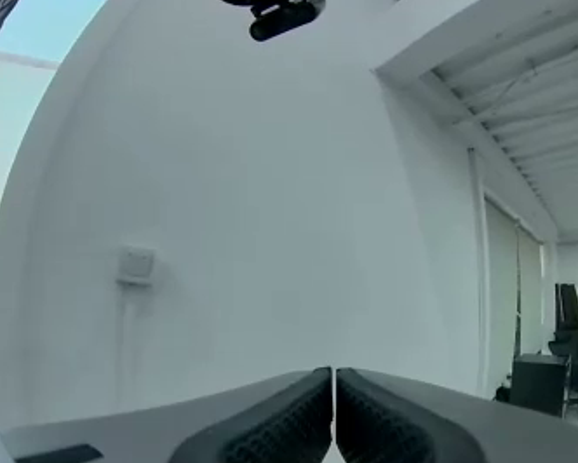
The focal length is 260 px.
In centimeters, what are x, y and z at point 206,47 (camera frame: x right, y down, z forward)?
(-30.5, -63.3, 81.4)

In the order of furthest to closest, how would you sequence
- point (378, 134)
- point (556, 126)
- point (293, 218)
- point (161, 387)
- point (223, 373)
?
1. point (556, 126)
2. point (378, 134)
3. point (293, 218)
4. point (223, 373)
5. point (161, 387)

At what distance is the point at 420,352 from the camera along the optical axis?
1089 mm

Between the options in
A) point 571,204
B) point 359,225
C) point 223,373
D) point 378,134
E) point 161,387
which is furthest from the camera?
point 571,204

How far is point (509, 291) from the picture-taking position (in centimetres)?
239.1

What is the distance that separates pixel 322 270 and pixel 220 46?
2.899ft

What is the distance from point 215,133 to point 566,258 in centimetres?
592.1

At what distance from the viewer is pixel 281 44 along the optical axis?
3.182 ft

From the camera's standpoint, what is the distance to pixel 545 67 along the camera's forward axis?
0.992 m

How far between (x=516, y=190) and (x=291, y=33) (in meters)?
2.873

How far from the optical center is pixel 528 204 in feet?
8.341

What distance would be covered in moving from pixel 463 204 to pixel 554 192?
2.302m

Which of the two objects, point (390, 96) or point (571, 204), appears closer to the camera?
point (390, 96)

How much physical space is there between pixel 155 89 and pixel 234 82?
0.260 meters

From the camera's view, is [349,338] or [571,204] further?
[571,204]

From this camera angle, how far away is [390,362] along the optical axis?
98.5cm

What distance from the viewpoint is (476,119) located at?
57.40 inches

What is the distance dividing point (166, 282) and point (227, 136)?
1.534 ft

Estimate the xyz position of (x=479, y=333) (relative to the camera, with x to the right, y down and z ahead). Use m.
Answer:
(1.302, 0.715, 1.447)

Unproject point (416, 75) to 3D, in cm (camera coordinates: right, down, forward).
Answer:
(65.9, -85.6, 119.1)

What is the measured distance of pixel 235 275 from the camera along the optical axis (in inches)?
29.82

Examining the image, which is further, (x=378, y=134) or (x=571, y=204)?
(x=571, y=204)

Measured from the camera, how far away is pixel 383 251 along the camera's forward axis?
3.488 ft
